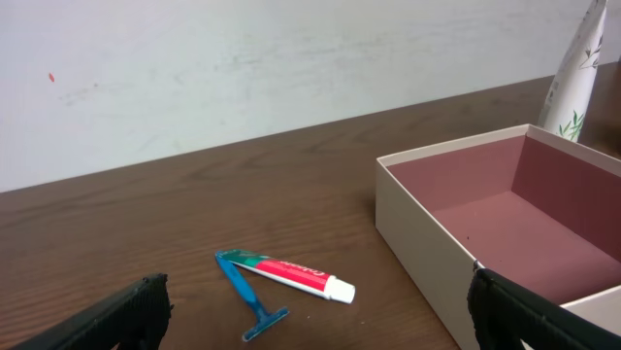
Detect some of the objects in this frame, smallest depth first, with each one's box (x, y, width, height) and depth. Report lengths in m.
1. blue razor: [215, 252, 74, 90], 0.273 m
2. red toothpaste tube: [218, 249, 137, 54], 0.283 m
3. white box: [376, 125, 245, 224], 0.365 m

